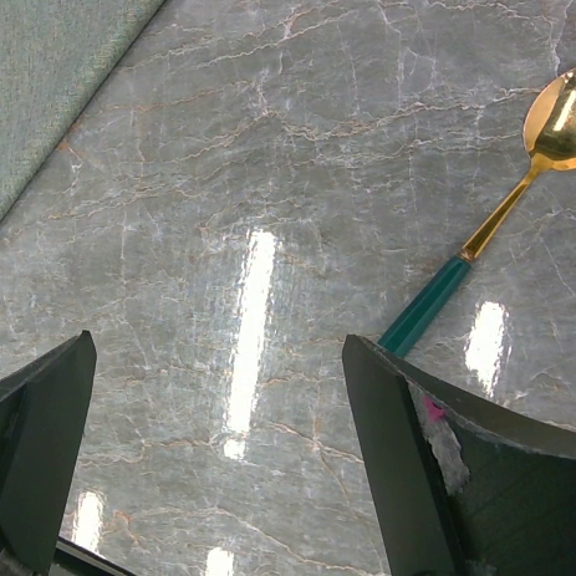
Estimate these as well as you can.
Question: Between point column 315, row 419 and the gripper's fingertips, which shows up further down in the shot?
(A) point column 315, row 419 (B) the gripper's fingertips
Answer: A

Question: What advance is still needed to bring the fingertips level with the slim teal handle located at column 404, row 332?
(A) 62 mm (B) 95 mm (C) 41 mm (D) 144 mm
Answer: A

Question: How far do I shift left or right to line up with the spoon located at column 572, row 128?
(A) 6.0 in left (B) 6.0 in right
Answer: B

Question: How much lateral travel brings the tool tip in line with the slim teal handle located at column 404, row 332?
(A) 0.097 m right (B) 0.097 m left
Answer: A

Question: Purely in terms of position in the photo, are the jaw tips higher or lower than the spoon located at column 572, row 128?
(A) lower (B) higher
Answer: A

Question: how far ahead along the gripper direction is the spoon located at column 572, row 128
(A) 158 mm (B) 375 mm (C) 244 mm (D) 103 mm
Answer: D

